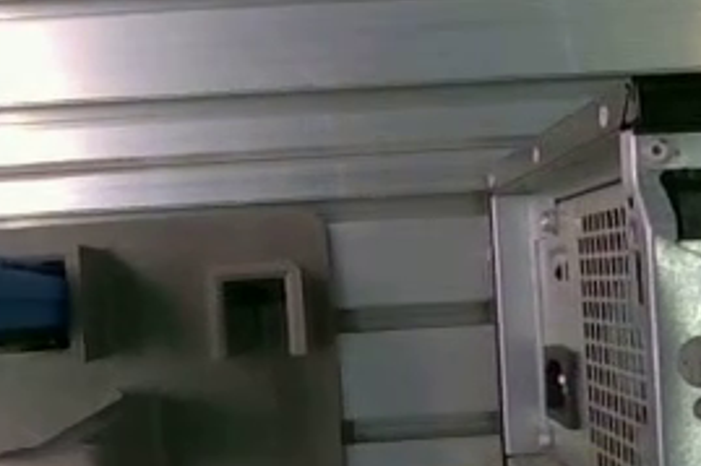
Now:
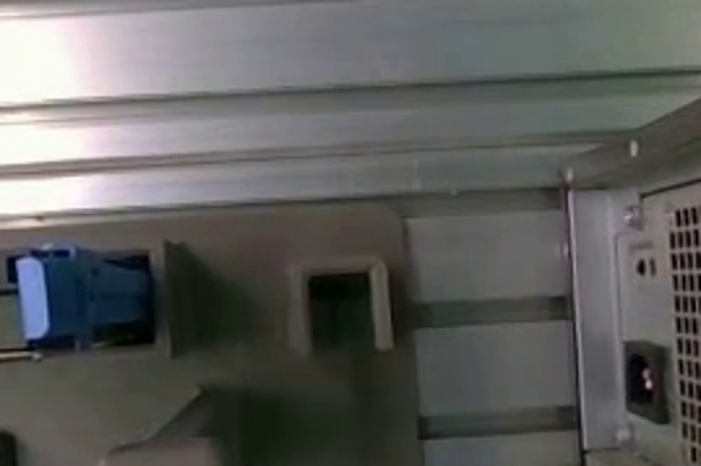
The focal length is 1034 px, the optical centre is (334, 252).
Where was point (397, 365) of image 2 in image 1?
[316, 370]
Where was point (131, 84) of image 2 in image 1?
[57, 89]
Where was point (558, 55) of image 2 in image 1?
[484, 60]
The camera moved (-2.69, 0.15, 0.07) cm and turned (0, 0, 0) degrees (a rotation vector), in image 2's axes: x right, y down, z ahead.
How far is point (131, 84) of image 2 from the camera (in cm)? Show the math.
Same point in image 1: (57, 89)
Lens distortion: small
Without the rotation = (57, 89) rotated by (0, 0, 0) degrees = (57, 89)
Shift in x = 57 − 131 = -74 px
Pixels from centre = 57 − 334 = -277 px
Depth = (focal length × move right − pixels from centre × move ahead) / shift = (1034 × (-2.69) − (-277) × 0.07) / (-74) = (-2781.46 − (-19.39)) / (-74) = -2762.07 / (-74) = 37.3 cm
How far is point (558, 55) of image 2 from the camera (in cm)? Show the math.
Same point in image 1: (484, 60)
Lens distortion: small
Without the rotation = (484, 60) rotated by (0, 0, 0) degrees = (484, 60)
Shift in x = 484 − 558 = -74 px
Pixels from centre = 484 − 334 = 150 px
Depth = (focal length × move right − pixels from centre × move ahead) / shift = (1034 × (-2.69) − 150 × 0.07) / (-74) = (-2781.46 − 10.5) / (-74) = -2791.96 / (-74) = 37.7 cm
